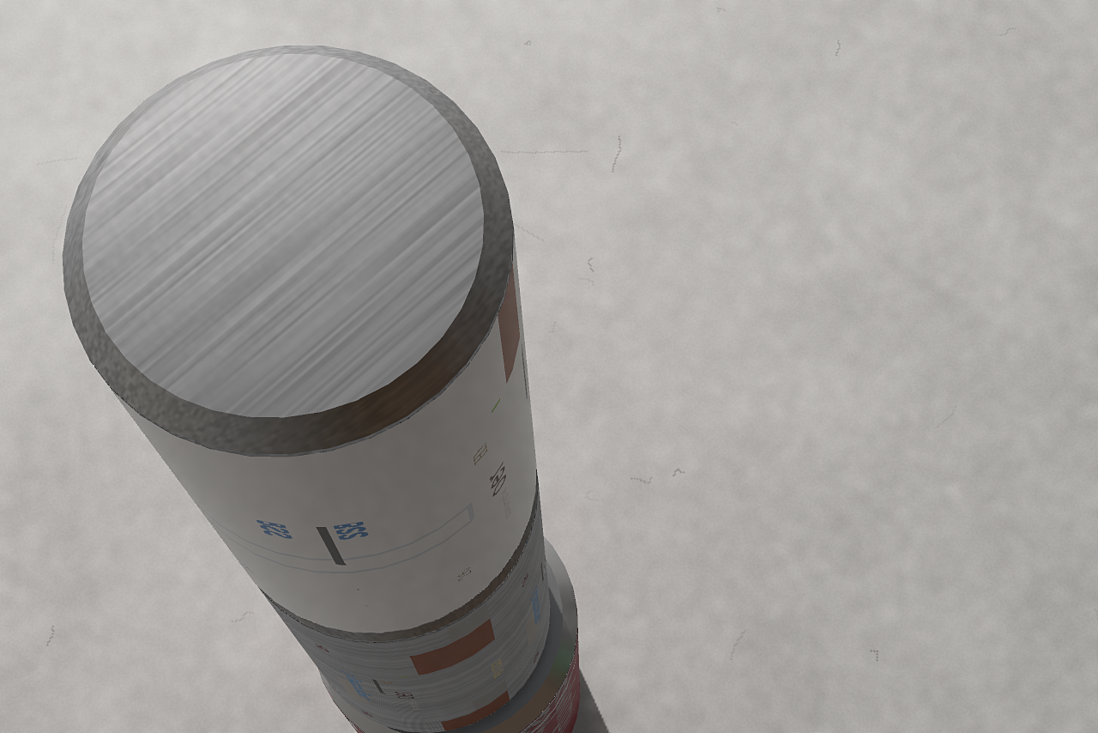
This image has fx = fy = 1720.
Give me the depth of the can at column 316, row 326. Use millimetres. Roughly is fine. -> roughly 242 millimeters
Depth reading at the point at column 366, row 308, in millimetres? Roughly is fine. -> roughly 243 millimeters
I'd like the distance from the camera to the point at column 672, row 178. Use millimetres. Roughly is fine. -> roughly 646 millimeters
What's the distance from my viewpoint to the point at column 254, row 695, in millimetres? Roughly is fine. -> roughly 579 millimeters
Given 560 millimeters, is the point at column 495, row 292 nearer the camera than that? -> yes
